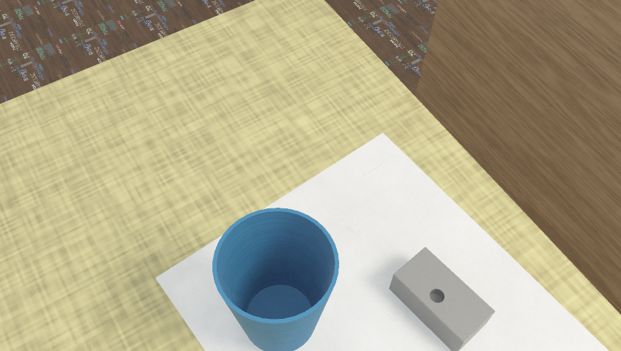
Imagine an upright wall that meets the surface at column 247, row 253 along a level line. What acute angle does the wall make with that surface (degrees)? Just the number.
7
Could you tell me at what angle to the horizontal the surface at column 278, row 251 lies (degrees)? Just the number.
83
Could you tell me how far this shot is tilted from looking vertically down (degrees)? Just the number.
33
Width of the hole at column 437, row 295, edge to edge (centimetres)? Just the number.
1.2
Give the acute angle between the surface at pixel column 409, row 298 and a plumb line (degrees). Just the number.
0
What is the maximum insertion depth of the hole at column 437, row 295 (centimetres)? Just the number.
1.0
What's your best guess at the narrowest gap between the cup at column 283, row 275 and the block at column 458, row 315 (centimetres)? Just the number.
6.3
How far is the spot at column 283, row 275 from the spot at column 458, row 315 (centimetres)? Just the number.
14.8
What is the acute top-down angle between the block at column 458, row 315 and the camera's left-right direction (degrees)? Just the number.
49
